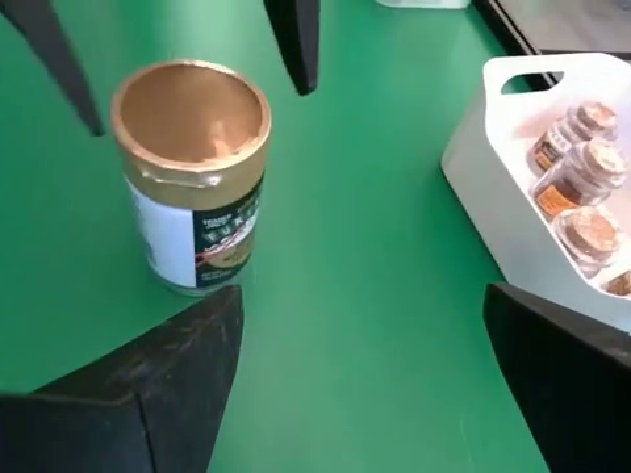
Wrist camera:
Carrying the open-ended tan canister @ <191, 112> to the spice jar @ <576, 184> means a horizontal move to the right in the frame.
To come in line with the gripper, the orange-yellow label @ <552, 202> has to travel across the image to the left.
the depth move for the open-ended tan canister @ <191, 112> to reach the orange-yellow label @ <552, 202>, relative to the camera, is farther
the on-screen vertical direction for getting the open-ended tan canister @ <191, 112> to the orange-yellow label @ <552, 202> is down
